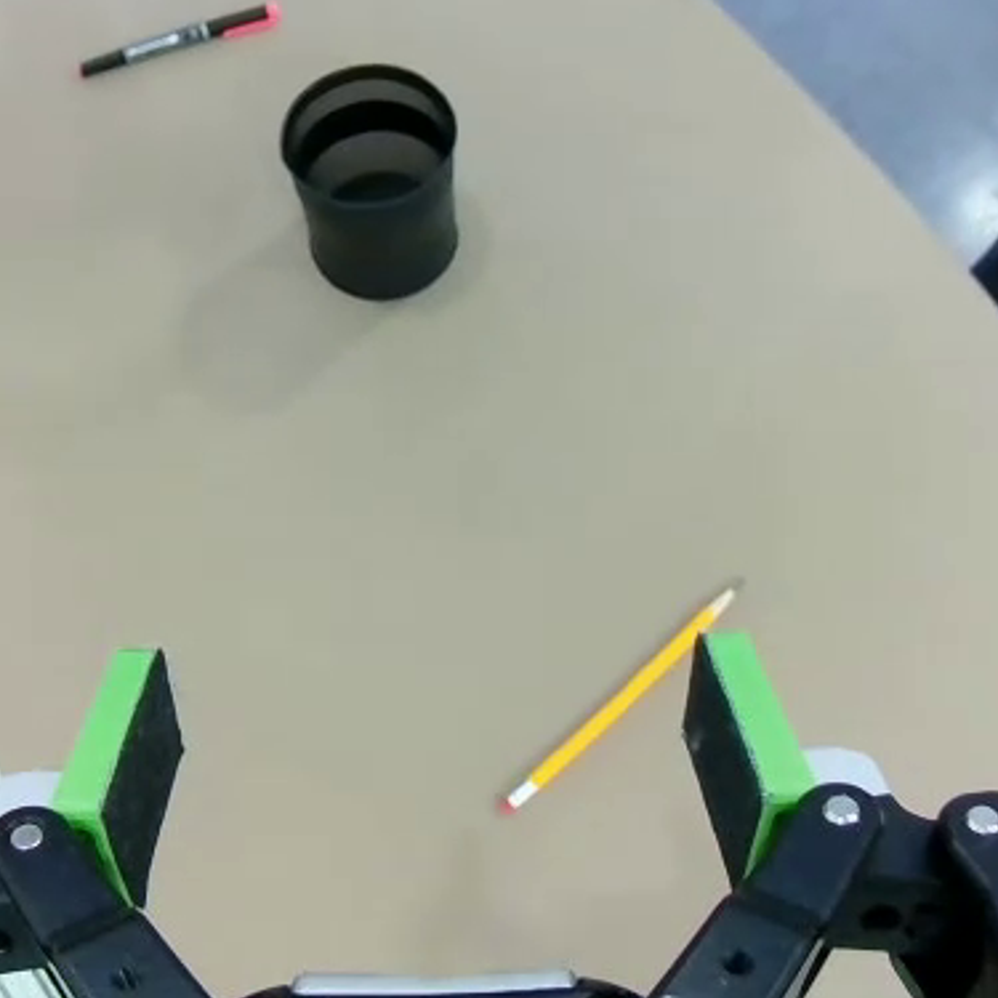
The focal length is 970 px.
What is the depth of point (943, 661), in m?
0.433
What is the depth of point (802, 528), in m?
0.463
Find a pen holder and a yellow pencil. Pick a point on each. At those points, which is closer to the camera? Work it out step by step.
Pen holder: pixel (371, 134), depth ≈ 49.5 cm
Yellow pencil: pixel (584, 741), depth ≈ 42.7 cm
Compare the depths: 42.7 < 49.5
Answer: yellow pencil
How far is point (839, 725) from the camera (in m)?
0.427
